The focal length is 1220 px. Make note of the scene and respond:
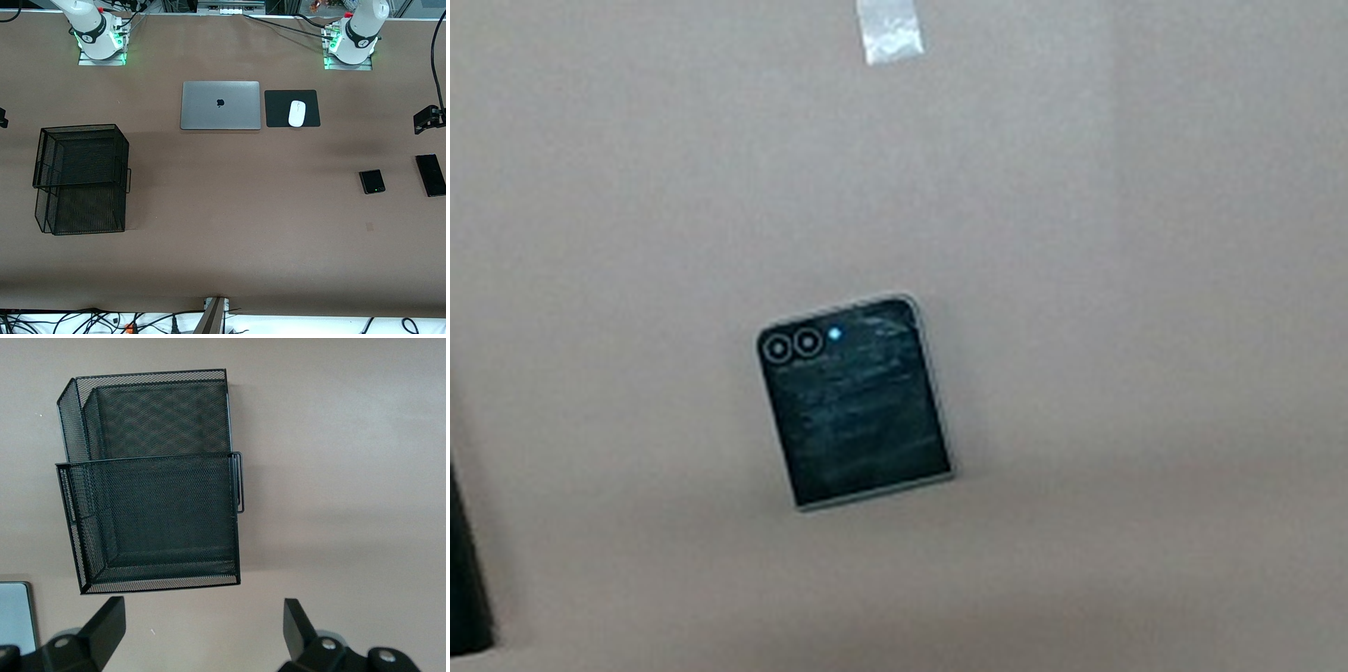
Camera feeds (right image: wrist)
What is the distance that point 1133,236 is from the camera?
52.7 centimetres

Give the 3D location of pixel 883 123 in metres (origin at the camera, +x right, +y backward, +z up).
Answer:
(-0.007, -0.526, 0.090)

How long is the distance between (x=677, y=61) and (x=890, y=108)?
9.3 cm

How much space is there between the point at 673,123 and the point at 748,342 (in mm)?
100

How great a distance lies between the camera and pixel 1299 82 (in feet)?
1.700

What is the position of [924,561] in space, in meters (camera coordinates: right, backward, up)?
(0.011, -0.547, -0.103)

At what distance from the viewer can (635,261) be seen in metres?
0.536

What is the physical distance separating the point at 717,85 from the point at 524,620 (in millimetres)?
262

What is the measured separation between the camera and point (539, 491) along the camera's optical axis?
0.550 m

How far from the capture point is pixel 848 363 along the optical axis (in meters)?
0.536

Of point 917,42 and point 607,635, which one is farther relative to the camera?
point 607,635

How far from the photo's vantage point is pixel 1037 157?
1.724 feet

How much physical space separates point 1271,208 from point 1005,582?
20.1 centimetres

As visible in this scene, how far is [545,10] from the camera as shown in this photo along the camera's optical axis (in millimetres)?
526

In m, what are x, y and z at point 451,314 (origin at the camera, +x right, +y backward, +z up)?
(-0.201, -0.542, 0.010)

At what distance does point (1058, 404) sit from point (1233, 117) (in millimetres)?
142

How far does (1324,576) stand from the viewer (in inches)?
21.25

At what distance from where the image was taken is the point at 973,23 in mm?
521

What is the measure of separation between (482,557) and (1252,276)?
1.214 feet
